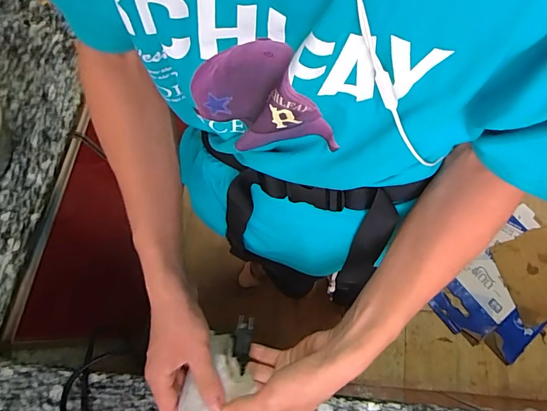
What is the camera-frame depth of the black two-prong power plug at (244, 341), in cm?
43.3
